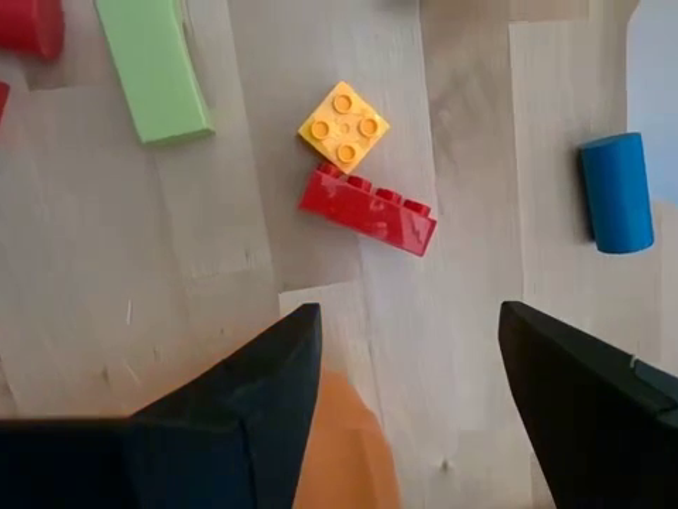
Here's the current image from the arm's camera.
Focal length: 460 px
jaw alignment to the yellow square block = Left: 2.3 centimetres; up: 3.5 centimetres
distance, fingertips to the blue cylinder = 18.8 centimetres
